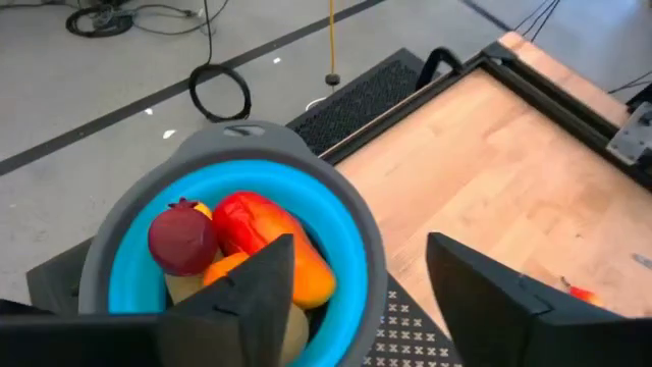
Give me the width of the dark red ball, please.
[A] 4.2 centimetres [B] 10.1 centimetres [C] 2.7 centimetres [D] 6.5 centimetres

[A]

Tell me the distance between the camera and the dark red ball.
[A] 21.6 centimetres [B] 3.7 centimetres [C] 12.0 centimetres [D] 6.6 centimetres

[A]

